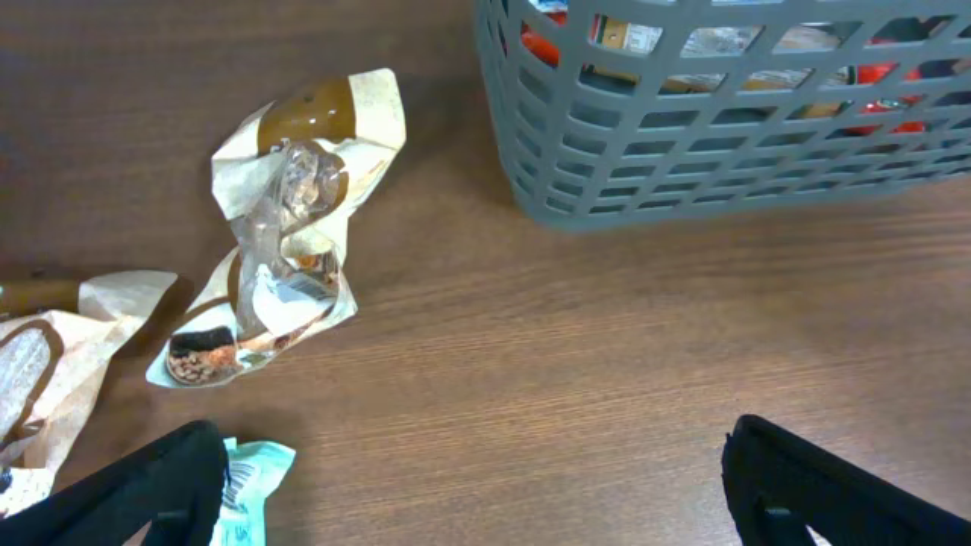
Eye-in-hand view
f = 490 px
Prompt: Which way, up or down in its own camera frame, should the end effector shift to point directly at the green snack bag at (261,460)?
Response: Down

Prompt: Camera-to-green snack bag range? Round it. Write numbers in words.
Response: Ten inches

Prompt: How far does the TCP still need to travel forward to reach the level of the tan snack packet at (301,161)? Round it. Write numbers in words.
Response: Nine inches

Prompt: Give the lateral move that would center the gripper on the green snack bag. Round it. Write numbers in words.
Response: Five inches to the left

